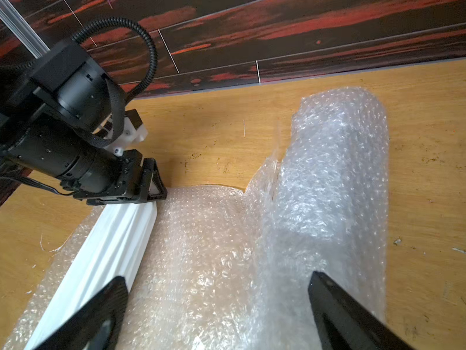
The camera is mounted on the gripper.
The arm brings its fingertips to the bubble wrap at (200, 288) by translating the gripper 1 inch to the left, 6 inches down and 4 inches forward.
